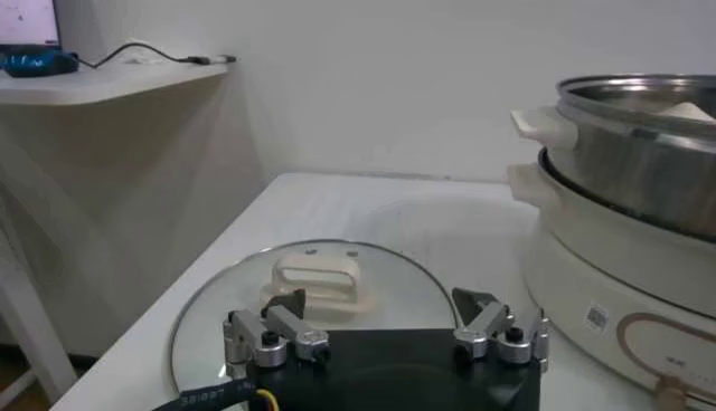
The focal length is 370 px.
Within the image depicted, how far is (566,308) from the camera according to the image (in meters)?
0.34

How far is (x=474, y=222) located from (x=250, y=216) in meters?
0.36

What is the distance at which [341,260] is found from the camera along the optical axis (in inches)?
14.37

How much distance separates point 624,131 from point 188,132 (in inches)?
30.15

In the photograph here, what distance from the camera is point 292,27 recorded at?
659mm

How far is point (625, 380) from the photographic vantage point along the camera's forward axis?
12.42 inches

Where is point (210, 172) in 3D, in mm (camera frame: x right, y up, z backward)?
(-325, 86, -813)

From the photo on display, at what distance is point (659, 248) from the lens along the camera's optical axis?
260mm

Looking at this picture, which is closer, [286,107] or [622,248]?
[622,248]

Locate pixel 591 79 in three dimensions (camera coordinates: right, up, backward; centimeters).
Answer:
(25.8, 14.6, -40.5)

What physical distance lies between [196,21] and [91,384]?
0.63 m

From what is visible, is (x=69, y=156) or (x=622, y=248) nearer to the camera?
(x=622, y=248)

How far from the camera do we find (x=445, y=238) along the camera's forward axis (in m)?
0.53

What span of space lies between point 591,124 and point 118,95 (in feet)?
1.70

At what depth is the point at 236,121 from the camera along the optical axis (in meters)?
0.75

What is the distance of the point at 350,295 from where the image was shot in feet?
1.20

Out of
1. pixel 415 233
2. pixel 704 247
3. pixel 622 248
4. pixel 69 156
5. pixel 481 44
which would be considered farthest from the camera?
pixel 69 156

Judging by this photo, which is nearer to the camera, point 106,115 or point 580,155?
point 580,155

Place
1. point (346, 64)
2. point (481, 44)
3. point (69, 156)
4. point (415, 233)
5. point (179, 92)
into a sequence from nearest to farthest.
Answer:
point (415, 233), point (481, 44), point (346, 64), point (179, 92), point (69, 156)

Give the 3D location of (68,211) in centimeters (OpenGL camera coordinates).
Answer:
(-74.1, 0.0, -93.6)

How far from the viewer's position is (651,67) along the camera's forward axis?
1.910ft

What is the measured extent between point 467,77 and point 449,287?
1.295 feet

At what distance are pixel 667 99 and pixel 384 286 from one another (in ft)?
1.25
